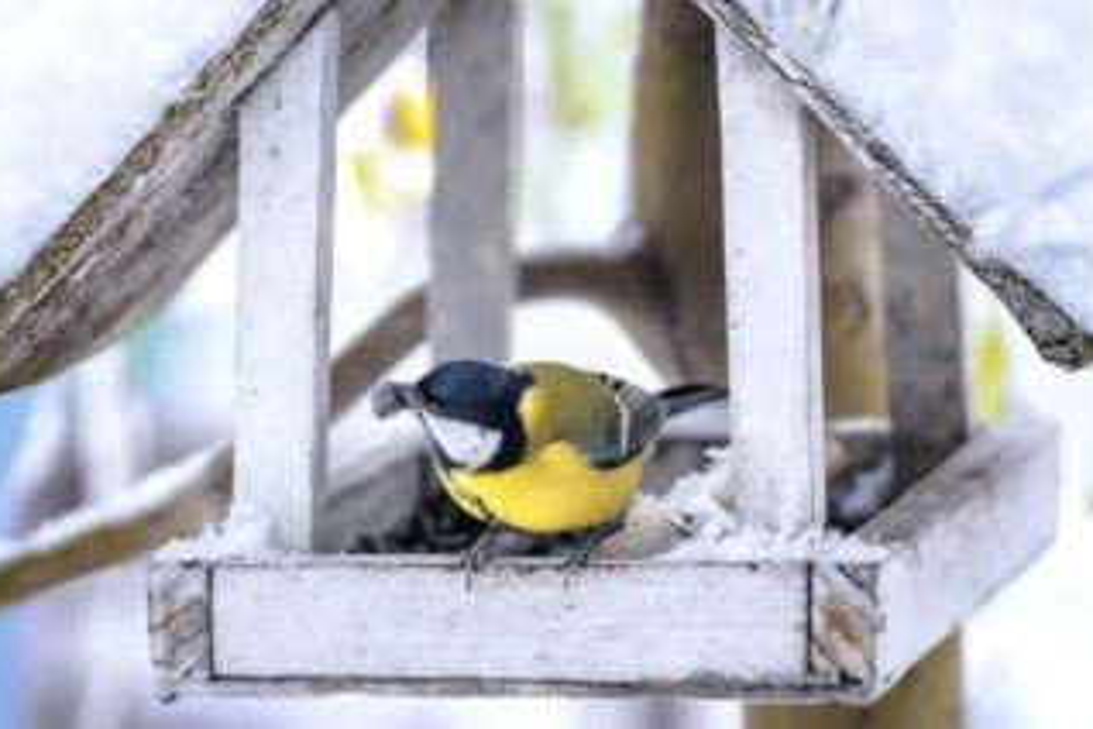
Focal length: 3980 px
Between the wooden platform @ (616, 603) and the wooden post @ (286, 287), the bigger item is the wooden platform.
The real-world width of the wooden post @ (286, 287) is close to 0.03m.
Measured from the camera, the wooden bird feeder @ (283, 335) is 1.33m away.
